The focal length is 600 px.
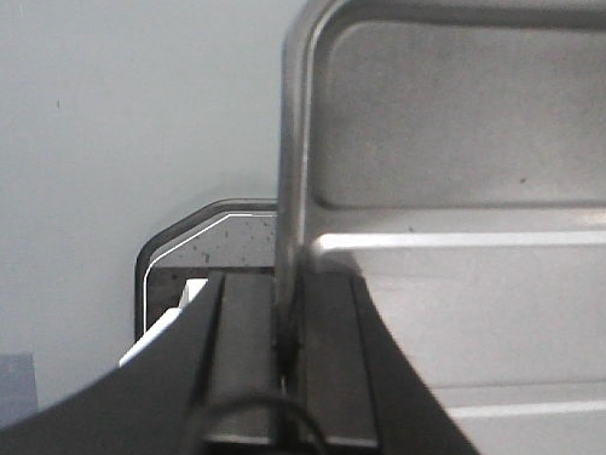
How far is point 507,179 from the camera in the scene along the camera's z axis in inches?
5.68

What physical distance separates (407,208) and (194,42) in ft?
2.697

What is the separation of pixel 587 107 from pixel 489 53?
2.9 centimetres

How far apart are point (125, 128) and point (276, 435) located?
2.836 ft

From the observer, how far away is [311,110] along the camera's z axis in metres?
0.133

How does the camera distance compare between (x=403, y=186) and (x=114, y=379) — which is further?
(x=403, y=186)

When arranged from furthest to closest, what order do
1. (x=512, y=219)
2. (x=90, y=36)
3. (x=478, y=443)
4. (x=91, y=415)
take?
(x=90, y=36) → (x=478, y=443) → (x=512, y=219) → (x=91, y=415)

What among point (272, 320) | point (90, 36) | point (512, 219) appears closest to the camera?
point (272, 320)

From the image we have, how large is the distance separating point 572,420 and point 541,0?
0.119 meters

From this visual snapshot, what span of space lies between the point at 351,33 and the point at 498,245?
2.39 inches

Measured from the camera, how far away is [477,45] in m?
0.139

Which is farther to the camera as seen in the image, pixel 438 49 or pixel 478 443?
pixel 478 443

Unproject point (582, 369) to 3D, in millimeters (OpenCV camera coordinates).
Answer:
(75, 38, 168)

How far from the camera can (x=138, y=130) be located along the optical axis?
889 millimetres

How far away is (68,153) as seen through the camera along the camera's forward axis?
885 millimetres

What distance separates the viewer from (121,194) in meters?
0.912

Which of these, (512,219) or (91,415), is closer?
(91,415)

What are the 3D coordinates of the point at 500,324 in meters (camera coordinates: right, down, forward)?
(0.049, 0.024, 0.153)

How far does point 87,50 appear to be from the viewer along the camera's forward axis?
882 millimetres

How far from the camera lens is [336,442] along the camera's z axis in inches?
3.08

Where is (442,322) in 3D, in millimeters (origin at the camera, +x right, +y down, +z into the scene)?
(34, 23, 152)

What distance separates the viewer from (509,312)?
151 mm
